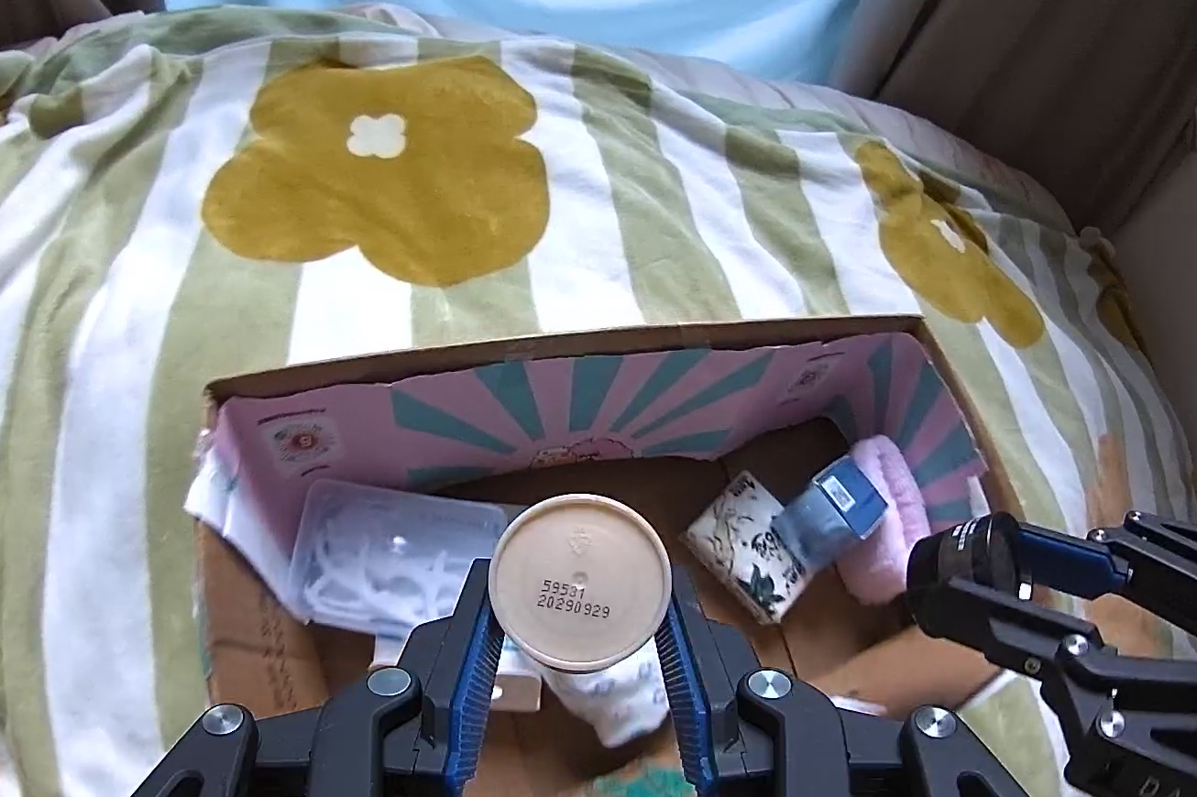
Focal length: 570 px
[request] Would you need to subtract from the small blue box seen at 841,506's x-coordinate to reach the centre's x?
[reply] yes
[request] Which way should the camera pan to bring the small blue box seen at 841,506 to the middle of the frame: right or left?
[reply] right
